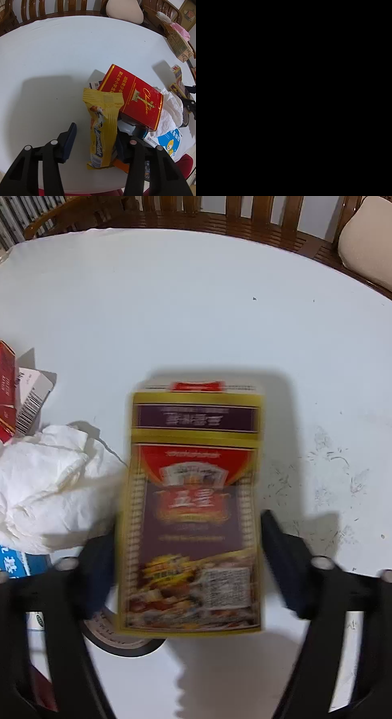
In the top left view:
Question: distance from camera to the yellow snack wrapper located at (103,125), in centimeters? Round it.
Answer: About 7 cm from the camera.

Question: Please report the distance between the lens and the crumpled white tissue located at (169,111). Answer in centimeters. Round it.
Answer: About 11 cm from the camera.

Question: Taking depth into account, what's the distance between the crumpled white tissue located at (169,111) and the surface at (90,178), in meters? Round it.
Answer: They're about 0.16 m apart.

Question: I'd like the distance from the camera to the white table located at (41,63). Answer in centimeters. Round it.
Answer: That's 14 cm.

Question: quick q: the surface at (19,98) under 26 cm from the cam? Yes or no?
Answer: Yes

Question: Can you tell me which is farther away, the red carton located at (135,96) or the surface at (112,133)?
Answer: I'd go with the red carton located at (135,96).

